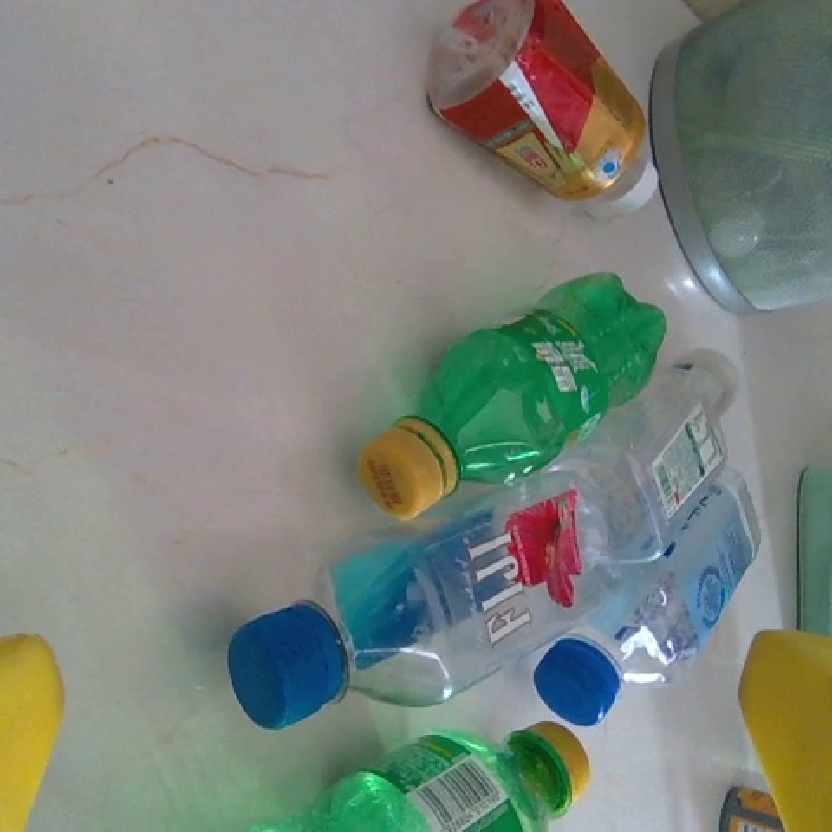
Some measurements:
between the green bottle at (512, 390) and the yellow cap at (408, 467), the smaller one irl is the yellow cap.
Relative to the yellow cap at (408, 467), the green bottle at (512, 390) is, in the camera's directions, 3.8 cm right, 2.6 cm up and 2.1 cm forward.
